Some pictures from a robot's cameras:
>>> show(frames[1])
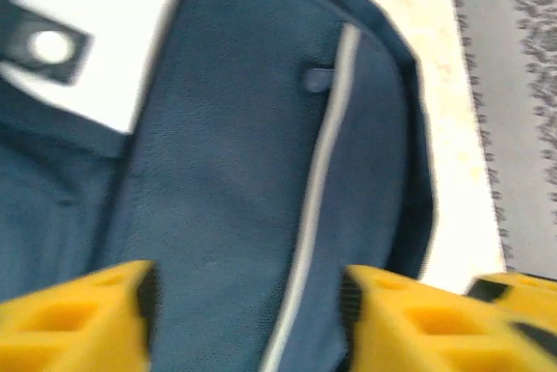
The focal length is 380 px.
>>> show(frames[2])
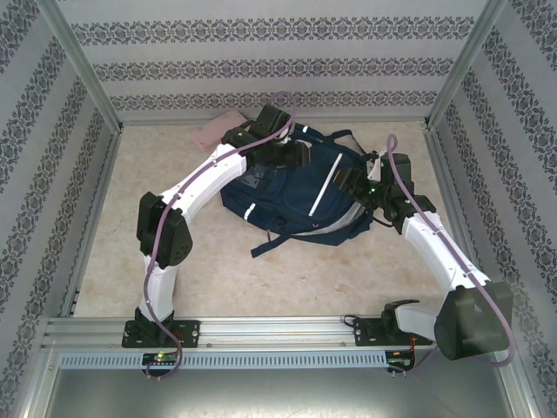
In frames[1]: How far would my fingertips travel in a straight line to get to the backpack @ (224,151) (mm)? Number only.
107
